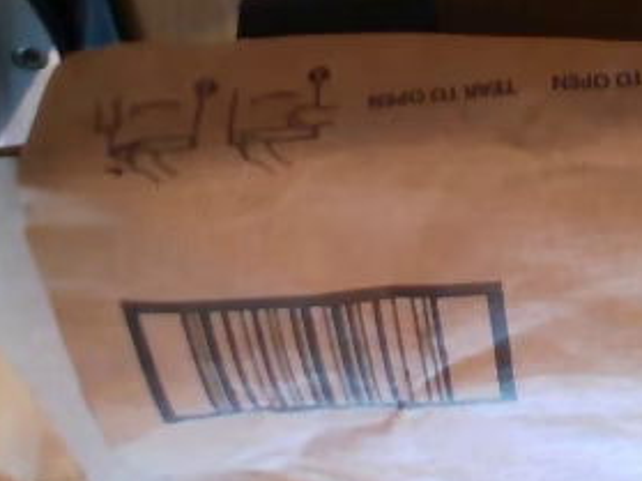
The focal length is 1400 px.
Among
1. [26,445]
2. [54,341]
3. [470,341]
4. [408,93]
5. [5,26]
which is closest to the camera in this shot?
[408,93]

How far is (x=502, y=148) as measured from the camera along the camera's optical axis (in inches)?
9.94

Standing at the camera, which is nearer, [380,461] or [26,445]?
[380,461]

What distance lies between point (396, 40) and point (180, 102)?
43 mm

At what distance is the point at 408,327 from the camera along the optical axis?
277 millimetres

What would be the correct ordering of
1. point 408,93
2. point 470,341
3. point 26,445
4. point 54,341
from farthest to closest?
point 26,445 > point 54,341 > point 470,341 > point 408,93

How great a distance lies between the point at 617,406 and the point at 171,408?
0.09 meters

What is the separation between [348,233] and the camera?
0.26m

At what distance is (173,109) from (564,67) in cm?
7.4

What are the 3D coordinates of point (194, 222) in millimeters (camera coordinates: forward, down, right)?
(266, -4, -24)

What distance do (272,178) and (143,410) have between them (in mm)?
70

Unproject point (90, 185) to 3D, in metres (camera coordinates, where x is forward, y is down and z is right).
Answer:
(0.264, -0.010, -0.043)

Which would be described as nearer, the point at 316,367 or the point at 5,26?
the point at 316,367

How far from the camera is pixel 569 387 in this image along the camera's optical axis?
0.946 ft

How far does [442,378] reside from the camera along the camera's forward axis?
0.29 metres

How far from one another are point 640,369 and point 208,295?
8.8cm

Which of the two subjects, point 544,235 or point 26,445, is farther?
point 26,445

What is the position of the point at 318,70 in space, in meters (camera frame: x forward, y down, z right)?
(0.265, -0.032, -0.001)

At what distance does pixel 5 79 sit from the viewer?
1.168 ft

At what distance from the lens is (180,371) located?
0.29 meters

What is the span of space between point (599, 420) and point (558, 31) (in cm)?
10.2

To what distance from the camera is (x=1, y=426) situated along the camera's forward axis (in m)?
0.50

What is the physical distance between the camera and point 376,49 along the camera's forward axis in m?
0.27
